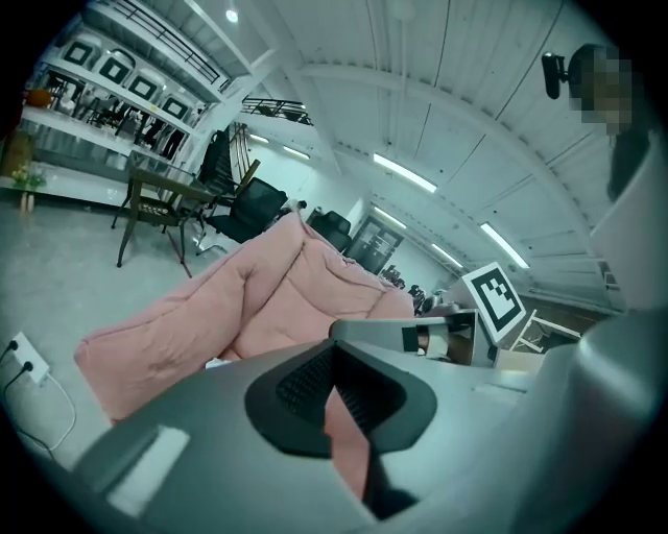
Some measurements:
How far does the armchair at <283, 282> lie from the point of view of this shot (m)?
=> 0.556 m
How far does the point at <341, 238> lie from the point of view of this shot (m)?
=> 1.884 m
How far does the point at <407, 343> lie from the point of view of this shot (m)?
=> 0.120 m
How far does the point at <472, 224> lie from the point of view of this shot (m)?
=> 2.764 m
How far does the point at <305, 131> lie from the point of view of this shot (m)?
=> 3.538 m
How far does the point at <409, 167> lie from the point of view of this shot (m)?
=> 2.704 m
